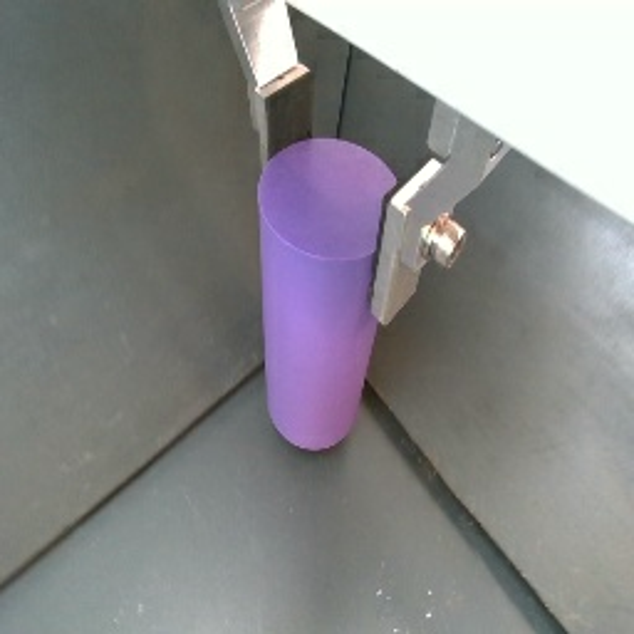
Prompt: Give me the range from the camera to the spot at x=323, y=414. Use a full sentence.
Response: In camera coordinates, the spot at x=323, y=414 has a depth of 7.3 inches.

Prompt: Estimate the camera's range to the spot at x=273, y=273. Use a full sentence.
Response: The photo places the spot at x=273, y=273 at a depth of 5.7 inches.

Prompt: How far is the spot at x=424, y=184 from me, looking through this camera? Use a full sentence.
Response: The spot at x=424, y=184 is at a depth of 4.3 inches.

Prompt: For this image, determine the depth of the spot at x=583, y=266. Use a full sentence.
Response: The distance between the lens and the spot at x=583, y=266 is 7.0 inches.

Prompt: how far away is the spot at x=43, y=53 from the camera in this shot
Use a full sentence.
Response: Judging by eye, the spot at x=43, y=53 is 6.7 inches from the camera.

